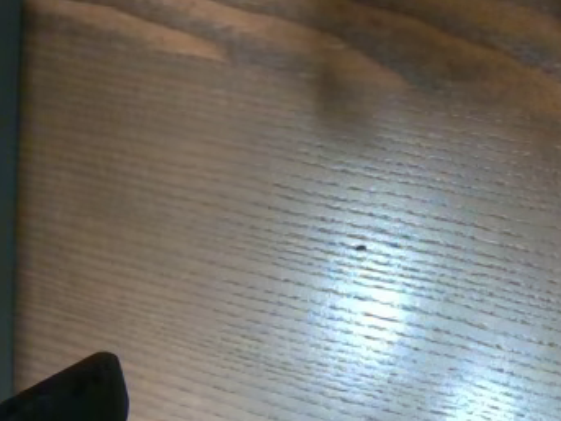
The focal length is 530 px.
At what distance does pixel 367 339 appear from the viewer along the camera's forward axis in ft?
0.618

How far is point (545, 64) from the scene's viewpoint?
0.483 feet

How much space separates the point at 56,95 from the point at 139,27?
0.133 ft

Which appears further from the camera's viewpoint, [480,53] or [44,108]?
[44,108]

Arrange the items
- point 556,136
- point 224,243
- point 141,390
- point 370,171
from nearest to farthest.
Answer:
1. point 556,136
2. point 370,171
3. point 224,243
4. point 141,390

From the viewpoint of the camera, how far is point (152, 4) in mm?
181

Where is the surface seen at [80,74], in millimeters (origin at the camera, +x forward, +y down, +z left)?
(195, -47, 67)

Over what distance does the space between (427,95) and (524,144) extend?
0.034 m

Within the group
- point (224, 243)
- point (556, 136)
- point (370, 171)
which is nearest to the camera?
point (556, 136)

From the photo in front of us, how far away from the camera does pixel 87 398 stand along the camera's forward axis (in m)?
0.095

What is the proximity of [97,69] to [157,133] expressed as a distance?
0.029m

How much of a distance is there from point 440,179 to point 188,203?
0.290 feet

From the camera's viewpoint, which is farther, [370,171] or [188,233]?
[188,233]

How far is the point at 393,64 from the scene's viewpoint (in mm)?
161

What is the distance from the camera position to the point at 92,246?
21.2 centimetres

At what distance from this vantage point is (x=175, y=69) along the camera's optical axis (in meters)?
0.184

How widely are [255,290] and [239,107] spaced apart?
65 mm

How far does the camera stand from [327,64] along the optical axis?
0.168 metres

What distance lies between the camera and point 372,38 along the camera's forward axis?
161 millimetres

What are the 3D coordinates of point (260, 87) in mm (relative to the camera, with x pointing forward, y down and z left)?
(177, -40, 6)

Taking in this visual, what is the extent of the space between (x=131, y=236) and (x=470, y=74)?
13.2 centimetres

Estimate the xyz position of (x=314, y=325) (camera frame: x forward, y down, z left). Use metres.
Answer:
(0.193, 0.041, -0.013)
